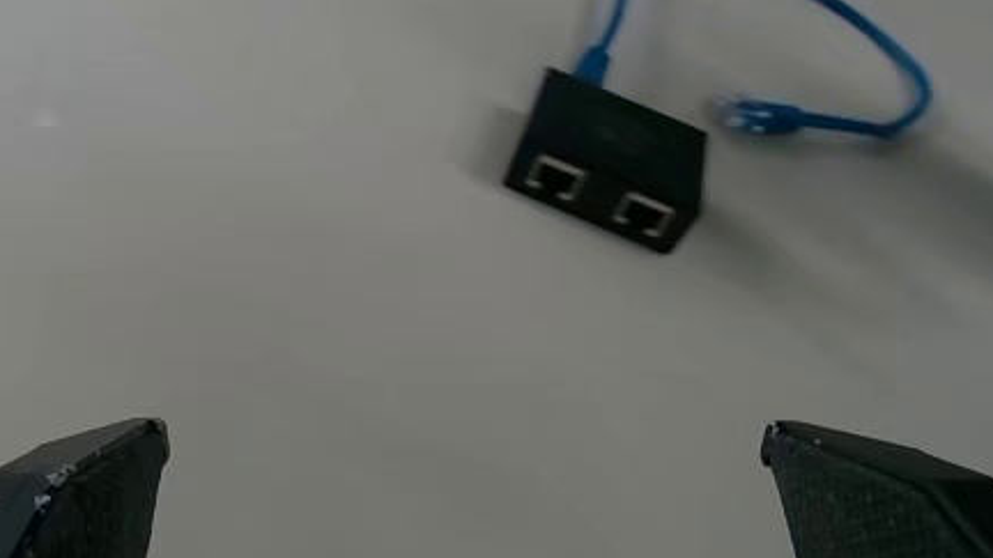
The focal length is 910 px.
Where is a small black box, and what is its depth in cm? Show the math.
Position in the image: (598, 155)
Edges: (527, 126), (700, 200)
Apparent span = sqrt((700 - 527)**2 + (200 - 126)**2) = 188 px
Actual span ~ 4.9 cm
Distance from the camera = focal length * actual span / apparent span = 910 * 4.9 / 188 = 23.7 cm
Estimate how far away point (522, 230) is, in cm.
23.3
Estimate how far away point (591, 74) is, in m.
0.27
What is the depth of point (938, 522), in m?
0.07
